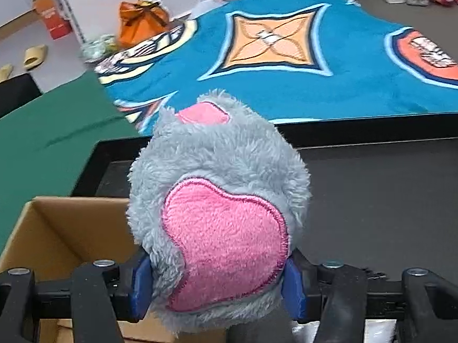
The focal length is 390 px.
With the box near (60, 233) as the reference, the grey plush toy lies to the right in the picture.
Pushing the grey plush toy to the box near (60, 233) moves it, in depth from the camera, farther
